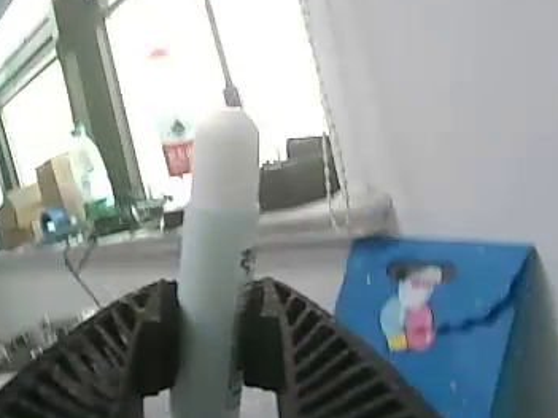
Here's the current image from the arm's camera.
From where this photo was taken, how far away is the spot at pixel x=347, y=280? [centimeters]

67.7 centimeters.

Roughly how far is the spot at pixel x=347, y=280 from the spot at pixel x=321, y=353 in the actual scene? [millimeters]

576 millimeters.

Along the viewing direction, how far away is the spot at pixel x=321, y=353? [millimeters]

107 millimeters.

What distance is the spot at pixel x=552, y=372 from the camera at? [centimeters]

54.9 centimeters.

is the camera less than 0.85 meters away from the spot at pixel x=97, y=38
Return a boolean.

False

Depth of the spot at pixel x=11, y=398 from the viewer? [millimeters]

94 millimeters.

